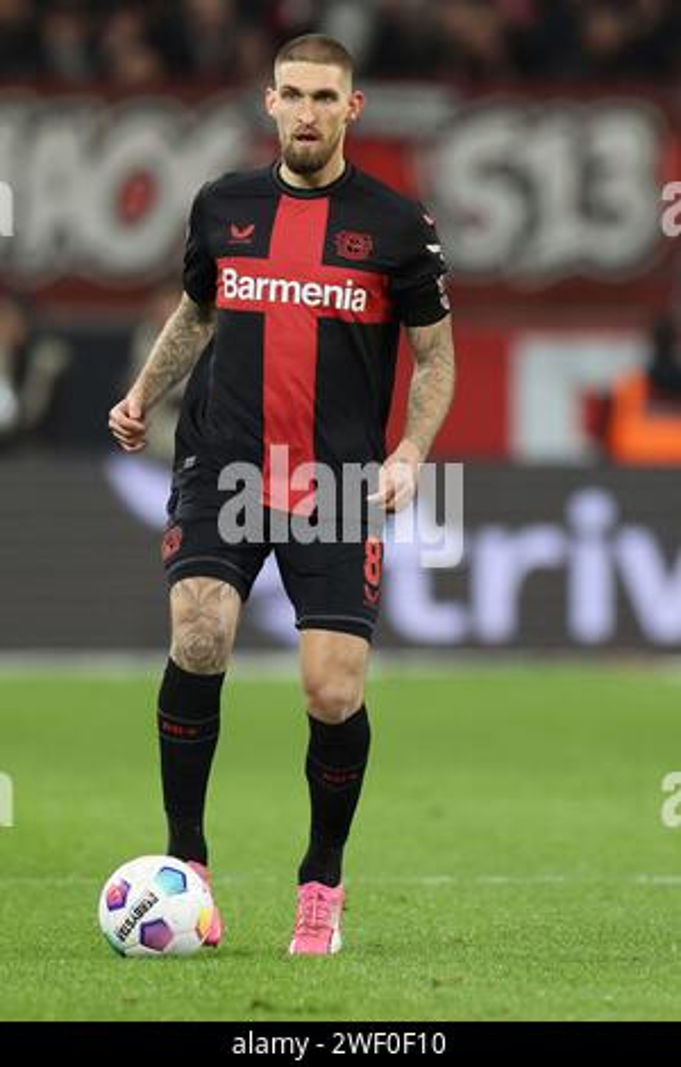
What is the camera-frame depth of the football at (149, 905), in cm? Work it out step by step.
Edges: (97, 907), (215, 907)
True size across the view ≈ 30.5 cm
Size in the image = 215 - 97 = 118 px
Focal length ≈ 2880 px
Distance from the camera = focal length × true size / size in the image = 2880 × 30.5 / 118 = 744.4 cm
